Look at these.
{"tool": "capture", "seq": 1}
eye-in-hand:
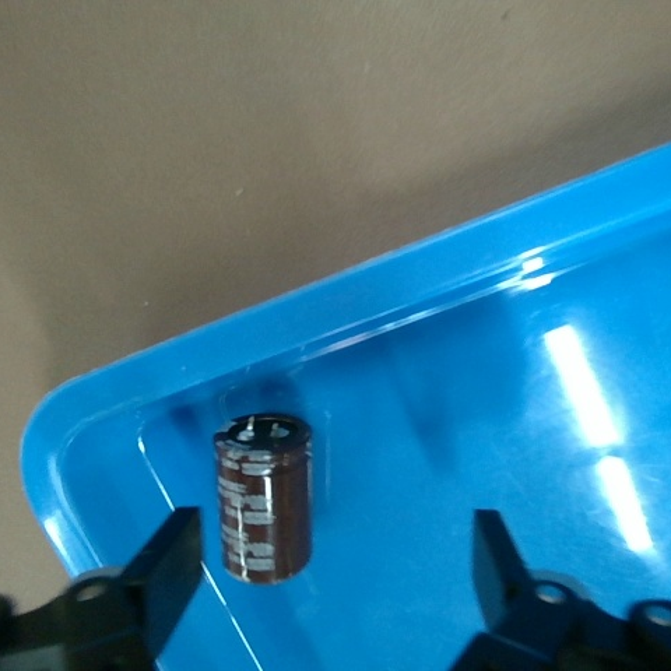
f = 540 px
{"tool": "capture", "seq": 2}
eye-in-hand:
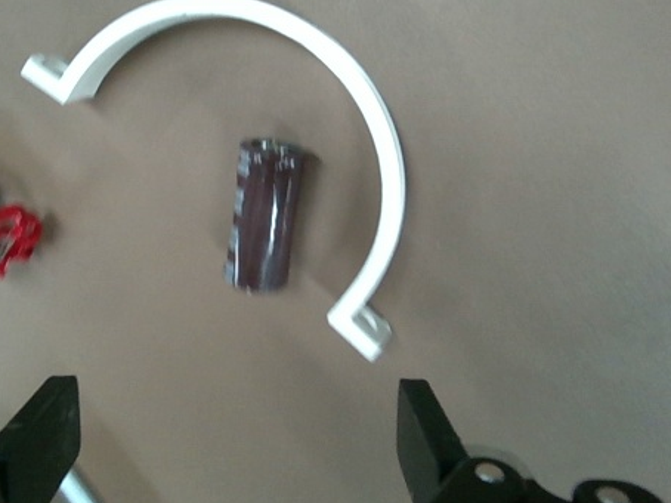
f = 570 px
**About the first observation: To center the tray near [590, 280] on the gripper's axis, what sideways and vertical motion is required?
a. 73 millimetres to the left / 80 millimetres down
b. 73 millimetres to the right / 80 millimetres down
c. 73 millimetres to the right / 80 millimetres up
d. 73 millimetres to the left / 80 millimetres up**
c.

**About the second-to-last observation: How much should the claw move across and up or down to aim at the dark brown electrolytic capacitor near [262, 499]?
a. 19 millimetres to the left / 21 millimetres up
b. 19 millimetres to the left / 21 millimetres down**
a.

